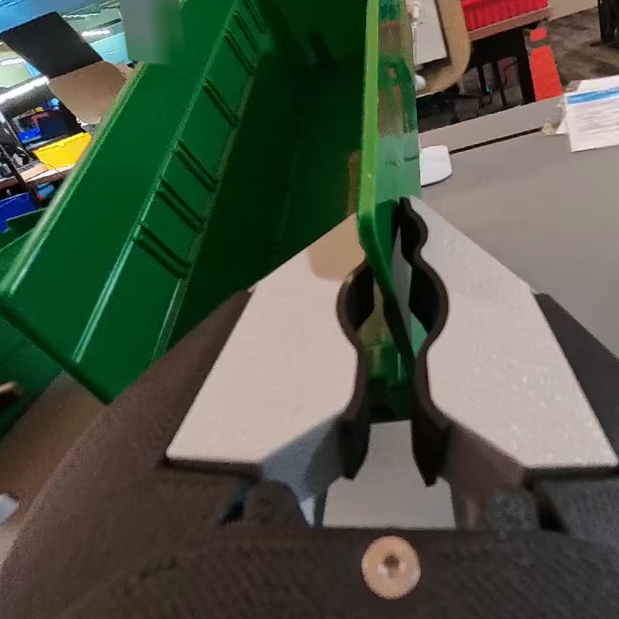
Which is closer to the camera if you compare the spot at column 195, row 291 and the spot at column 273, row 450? The spot at column 273, row 450
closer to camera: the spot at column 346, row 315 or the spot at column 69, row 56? The spot at column 346, row 315
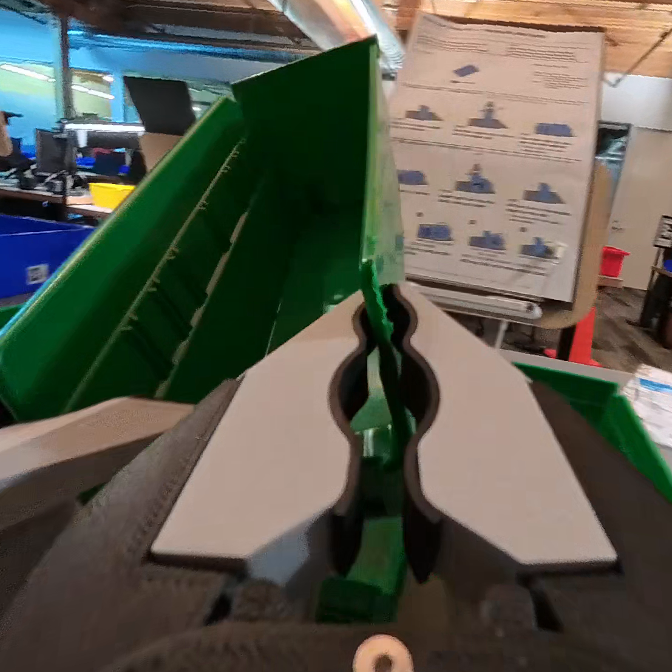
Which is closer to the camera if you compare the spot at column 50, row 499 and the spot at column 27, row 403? The spot at column 50, row 499
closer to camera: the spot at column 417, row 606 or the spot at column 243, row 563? The spot at column 243, row 563
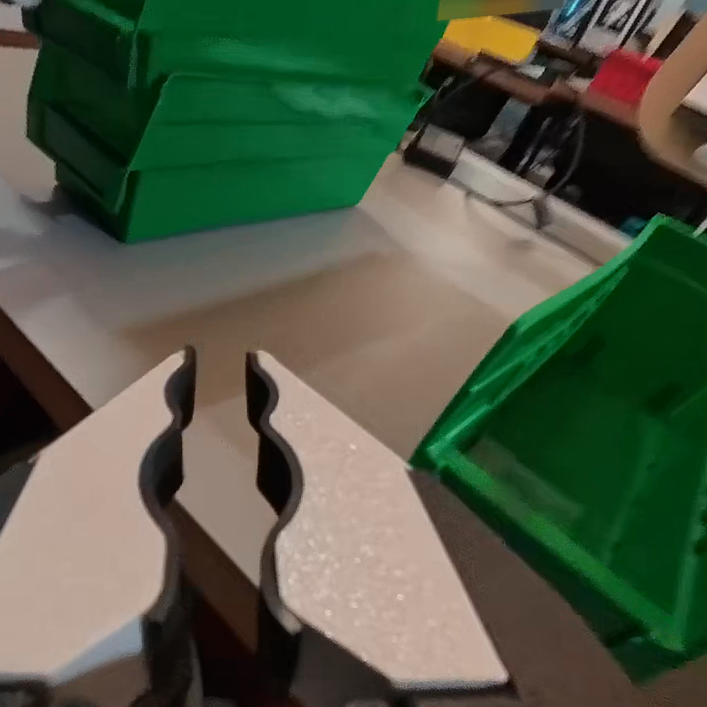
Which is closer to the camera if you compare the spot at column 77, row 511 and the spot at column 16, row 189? The spot at column 77, row 511
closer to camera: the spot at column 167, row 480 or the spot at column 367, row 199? The spot at column 167, row 480
